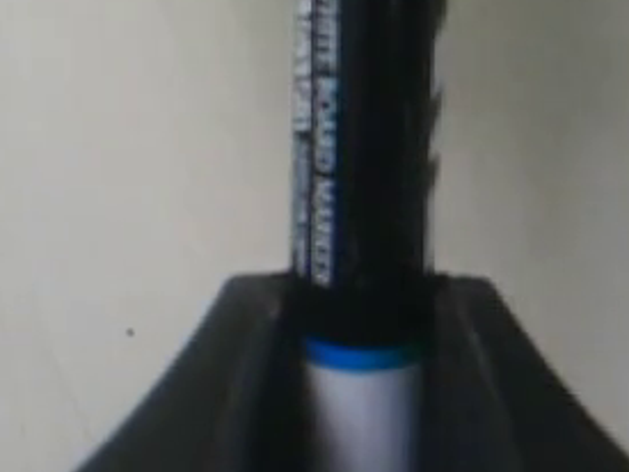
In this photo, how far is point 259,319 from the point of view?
10.5 cm

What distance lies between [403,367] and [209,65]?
7.7cm

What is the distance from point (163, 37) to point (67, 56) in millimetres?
19

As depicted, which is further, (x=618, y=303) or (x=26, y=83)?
(x=26, y=83)

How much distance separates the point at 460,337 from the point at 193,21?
8.0cm

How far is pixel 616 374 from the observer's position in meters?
0.165

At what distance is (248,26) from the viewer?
0.528 ft

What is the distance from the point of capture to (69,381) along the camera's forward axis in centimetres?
21.6

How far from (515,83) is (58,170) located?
0.082 metres

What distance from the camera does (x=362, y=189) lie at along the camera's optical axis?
0.322 ft

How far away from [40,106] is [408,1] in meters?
0.106

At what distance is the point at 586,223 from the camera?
0.507 ft

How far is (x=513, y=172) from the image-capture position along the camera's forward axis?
0.155m

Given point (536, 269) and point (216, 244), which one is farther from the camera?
point (216, 244)

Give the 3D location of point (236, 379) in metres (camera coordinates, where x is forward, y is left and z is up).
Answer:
(0.095, 0.006, -0.011)

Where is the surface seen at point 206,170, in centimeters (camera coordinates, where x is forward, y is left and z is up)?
(17.7, 1.7, 1.0)

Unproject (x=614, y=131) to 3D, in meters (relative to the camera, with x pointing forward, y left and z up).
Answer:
(0.146, -0.039, 0.013)

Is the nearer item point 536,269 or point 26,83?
point 536,269

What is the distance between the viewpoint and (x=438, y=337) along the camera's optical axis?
10.4 centimetres

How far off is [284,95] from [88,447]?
0.092 meters

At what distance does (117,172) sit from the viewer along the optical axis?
185mm
